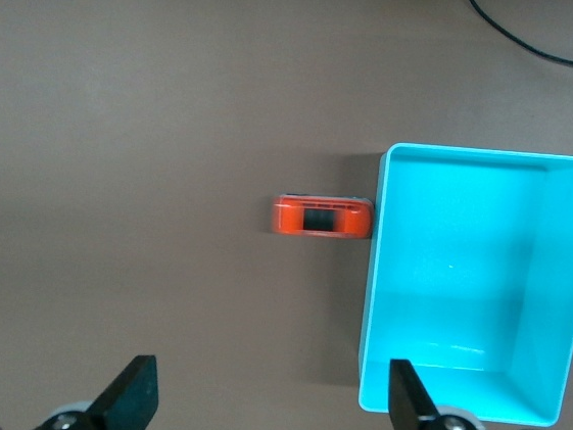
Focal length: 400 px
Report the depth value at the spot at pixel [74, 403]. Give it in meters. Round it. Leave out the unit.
0.61

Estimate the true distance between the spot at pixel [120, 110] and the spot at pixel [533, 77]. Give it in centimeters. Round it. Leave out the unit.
54

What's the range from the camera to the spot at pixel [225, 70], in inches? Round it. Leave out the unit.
20

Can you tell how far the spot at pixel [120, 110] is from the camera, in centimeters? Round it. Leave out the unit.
54

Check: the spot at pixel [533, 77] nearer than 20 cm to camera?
no

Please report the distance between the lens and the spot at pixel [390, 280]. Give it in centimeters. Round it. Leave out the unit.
54

